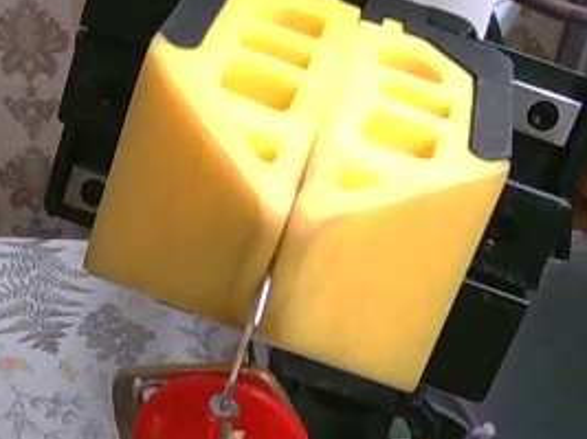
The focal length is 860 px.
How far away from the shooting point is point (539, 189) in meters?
0.18

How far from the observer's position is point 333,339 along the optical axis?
0.332 ft

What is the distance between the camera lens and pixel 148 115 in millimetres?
106

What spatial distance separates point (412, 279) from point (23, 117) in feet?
2.29

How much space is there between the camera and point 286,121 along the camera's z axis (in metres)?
0.11

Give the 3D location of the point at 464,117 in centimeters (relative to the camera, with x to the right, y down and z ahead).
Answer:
(2.3, -1.4, 12.2)

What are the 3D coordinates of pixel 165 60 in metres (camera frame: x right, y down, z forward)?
(-0.016, -0.020, 0.109)

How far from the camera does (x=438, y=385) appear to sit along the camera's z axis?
172 mm

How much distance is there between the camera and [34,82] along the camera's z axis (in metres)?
0.73

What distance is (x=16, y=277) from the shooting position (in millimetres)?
690

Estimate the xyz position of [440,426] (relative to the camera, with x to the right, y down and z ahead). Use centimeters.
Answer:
(10.2, 14.7, 60.9)

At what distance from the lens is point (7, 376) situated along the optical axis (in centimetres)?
59.3

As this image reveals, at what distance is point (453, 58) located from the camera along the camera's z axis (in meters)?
0.14

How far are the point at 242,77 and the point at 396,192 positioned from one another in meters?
0.03

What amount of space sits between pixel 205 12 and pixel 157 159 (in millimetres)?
31

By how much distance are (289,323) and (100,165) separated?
9.3 centimetres

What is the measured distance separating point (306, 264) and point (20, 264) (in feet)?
2.16
